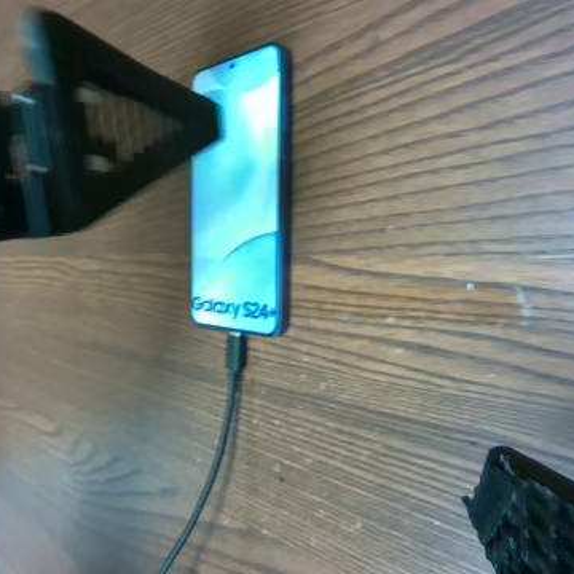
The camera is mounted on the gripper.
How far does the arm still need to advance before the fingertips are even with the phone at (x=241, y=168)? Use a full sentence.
In the pointing direction, the distance still to close between the jaws and the phone at (x=241, y=168) is 22.1 cm.

